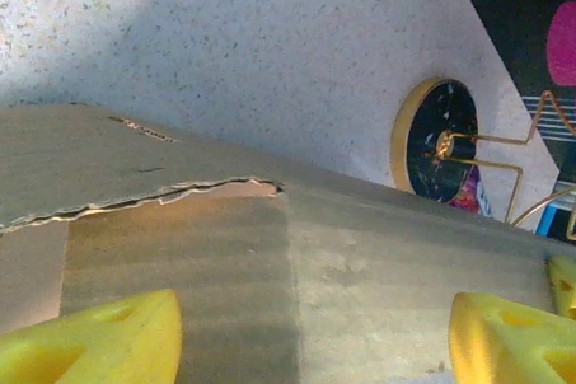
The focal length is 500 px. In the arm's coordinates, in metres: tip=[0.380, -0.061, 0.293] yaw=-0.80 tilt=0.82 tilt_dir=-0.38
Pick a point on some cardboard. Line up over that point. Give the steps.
Cardboard: pixel (317, 279)
Where the gripper would land: (244, 278)
Gap right in the picture ≈ 0.018 m
Gap up in the picture ≈ -0.005 m
Picture right, in the arm's axes = (cos(yaw), sin(yaw)) = (cos(-0.80), sin(-0.80)) = (0.697, -0.717)
Picture up, in the arm's axes = (-sin(yaw), cos(yaw)) = (0.717, 0.697)
Move = gap right × picture right + gap up × picture up = 0.018 × (0.697, -0.717) + (-0.005) × (0.717, 0.697) = (0.009, -0.016) m
New position = tip + move = (0.380, -0.061) + (0.009, -0.016) = (0.389, -0.077) m
Length of the move = √(0.009² + (-0.016)²) = 0.018 m
Lined up before the move (within 0.02 m)? 0.018 < 0.02, so yes
